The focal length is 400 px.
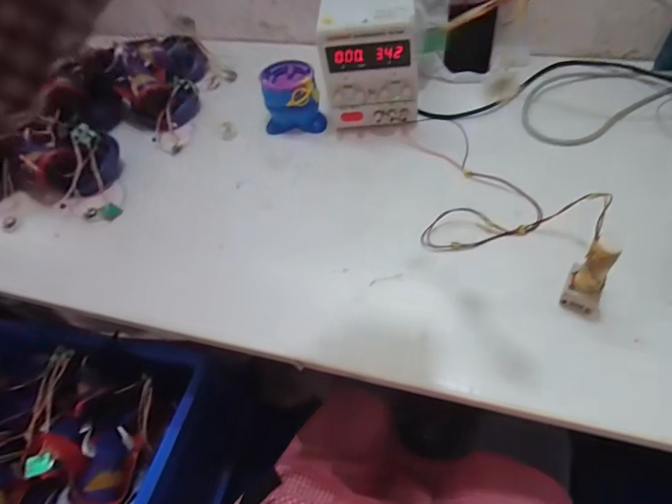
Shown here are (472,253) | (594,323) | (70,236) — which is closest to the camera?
(594,323)

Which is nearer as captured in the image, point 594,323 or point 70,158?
point 594,323

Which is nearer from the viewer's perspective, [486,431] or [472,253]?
[472,253]

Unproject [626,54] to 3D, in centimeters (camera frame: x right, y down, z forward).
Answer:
(46.9, -31.9, 61.4)

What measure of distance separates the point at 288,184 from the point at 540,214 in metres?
0.339

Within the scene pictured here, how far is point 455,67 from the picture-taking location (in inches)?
25.64

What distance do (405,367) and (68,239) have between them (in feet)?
1.579

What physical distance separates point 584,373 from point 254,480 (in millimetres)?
594

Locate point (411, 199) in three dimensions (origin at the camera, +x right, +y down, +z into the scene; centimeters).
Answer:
(10.3, -7.1, 54.1)

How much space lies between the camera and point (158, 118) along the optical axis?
665 mm

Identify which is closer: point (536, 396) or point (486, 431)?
point (536, 396)

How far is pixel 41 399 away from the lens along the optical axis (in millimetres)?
578

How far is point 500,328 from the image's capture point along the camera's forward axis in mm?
416

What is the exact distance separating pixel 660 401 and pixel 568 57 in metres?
0.554

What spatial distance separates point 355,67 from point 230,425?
23.17 inches

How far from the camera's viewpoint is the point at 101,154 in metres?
0.633

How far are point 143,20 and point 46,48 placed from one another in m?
0.837

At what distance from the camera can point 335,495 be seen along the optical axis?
1.624 feet

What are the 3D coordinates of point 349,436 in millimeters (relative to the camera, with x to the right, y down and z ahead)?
(21, 259, 569)

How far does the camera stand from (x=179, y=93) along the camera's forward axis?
27.75 inches

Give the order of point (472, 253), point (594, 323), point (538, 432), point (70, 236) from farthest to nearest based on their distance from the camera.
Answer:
point (70, 236), point (538, 432), point (472, 253), point (594, 323)

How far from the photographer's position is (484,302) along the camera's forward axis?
1.406 ft

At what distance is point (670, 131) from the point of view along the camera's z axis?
50.6 centimetres
